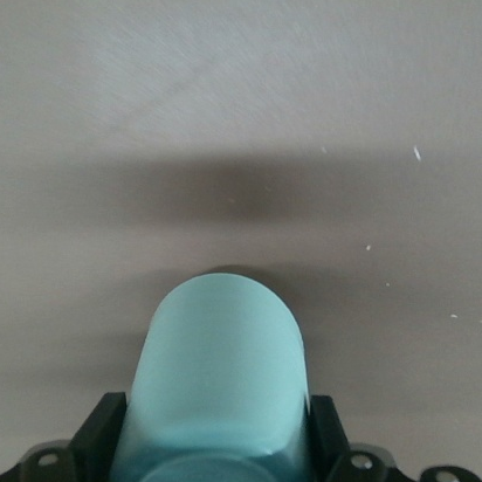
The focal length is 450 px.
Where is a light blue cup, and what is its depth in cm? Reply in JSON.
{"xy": [213, 455], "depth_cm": 11.3}
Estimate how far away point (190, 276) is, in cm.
20.8
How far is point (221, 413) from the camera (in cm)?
11.9
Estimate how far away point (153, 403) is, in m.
0.127
